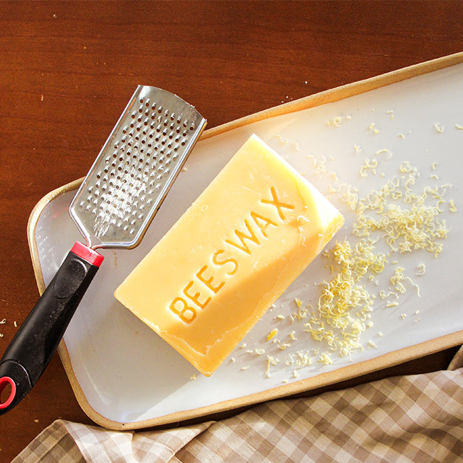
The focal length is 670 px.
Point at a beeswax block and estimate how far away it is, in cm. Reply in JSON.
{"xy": [231, 255], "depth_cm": 42.5}
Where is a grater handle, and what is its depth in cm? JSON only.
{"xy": [42, 329], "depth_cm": 41.7}
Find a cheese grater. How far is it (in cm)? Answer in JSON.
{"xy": [104, 225], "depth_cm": 43.3}
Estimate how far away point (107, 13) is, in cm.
46.6
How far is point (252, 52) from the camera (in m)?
0.462
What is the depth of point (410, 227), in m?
0.451
